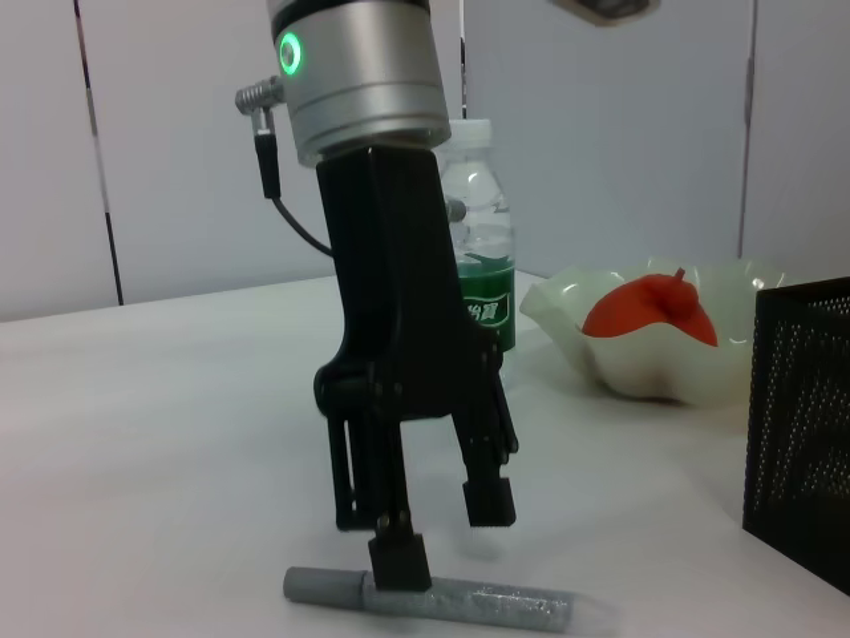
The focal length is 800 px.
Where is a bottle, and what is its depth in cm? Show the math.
Position in the image: (482, 231)
Endpoints: (461, 119), (509, 384)
Apparent span = sqrt((509 - 461)**2 + (384 - 119)**2) = 269 px
Actual span ~ 18.2 cm
Depth = focal length * actual span / apparent span = 800 * 18.2 / 269 = 54.1 cm
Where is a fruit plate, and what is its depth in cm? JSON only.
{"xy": [656, 362], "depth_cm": 46.9}
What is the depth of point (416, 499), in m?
0.399
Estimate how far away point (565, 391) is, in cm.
53.5
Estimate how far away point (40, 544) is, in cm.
37.2
